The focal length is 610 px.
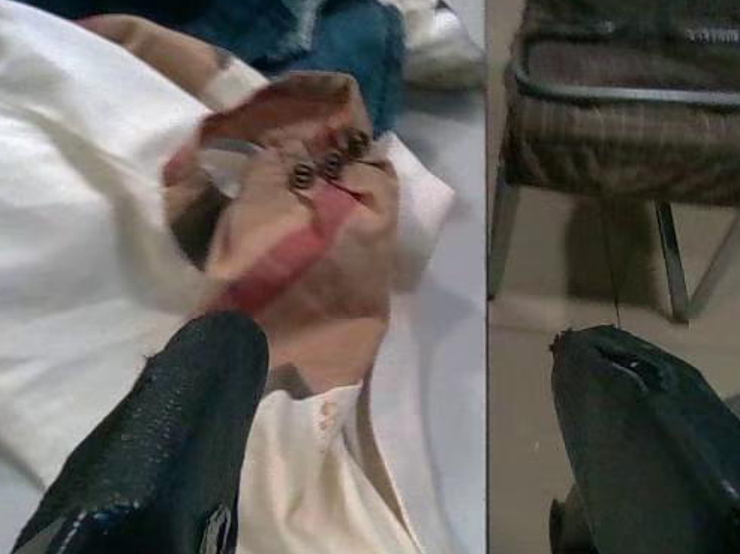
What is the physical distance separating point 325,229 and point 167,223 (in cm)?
6.2

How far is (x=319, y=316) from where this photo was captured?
23.9 cm

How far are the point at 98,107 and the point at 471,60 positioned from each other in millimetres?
262

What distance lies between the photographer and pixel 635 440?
7.6 cm

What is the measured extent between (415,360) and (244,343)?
0.18 meters

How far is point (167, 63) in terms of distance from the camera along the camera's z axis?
27.0 centimetres

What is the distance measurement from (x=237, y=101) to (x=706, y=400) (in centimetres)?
24.3

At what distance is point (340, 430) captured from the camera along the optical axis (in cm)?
21.9

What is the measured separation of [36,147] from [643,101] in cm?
89.0

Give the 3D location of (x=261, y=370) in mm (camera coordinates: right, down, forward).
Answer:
(-19, 16, 106)

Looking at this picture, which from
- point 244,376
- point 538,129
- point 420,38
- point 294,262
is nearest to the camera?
point 244,376

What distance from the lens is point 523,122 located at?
94.8 centimetres

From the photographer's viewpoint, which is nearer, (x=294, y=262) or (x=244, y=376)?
(x=244, y=376)

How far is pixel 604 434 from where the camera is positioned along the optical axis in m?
0.09

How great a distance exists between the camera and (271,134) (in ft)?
0.83

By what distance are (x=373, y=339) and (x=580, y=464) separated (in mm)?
157

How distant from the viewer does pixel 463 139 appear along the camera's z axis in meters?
0.39

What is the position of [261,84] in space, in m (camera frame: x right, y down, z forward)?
(-0.049, -0.086, 0.277)

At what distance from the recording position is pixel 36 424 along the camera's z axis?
0.25 m

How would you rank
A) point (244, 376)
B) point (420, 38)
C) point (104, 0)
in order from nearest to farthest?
point (244, 376) < point (104, 0) < point (420, 38)

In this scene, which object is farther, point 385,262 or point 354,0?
point 354,0

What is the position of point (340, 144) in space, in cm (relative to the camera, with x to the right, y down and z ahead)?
(-1.2, -5.4, 25.5)

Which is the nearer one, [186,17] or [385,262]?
[385,262]
